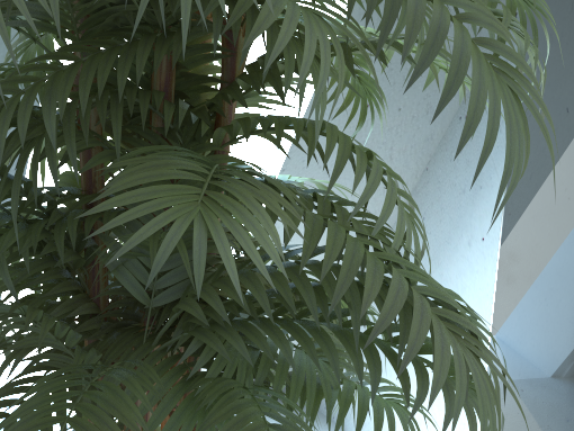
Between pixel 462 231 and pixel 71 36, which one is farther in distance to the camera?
pixel 462 231

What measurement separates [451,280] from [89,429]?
1905mm

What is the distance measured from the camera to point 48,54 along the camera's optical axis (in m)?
1.04

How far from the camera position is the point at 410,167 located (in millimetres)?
2785

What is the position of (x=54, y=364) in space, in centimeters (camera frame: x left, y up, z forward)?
(27, -17, 116)

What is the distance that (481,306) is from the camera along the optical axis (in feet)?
8.45

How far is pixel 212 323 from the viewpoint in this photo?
1.05 metres

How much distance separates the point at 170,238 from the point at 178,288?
1.15ft

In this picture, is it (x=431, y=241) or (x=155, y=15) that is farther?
(x=431, y=241)

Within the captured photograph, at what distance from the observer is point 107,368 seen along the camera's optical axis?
1038mm

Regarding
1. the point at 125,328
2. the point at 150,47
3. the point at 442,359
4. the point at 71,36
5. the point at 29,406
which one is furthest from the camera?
the point at 125,328

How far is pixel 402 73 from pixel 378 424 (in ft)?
5.16

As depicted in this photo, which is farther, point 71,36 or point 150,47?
point 71,36

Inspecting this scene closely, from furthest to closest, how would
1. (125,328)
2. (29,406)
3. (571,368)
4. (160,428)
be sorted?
(571,368)
(160,428)
(125,328)
(29,406)

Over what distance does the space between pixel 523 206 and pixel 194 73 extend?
56.8 inches

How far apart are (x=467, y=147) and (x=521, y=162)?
182 cm

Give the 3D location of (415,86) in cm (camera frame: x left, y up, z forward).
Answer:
(-33, 33, 255)

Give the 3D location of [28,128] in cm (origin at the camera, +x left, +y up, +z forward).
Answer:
(27, 9, 104)

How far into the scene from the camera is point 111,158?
108 cm

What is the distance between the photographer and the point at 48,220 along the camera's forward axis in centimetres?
110

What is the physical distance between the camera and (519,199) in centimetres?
244

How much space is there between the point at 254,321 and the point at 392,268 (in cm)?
16

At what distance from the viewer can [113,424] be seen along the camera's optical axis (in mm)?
899
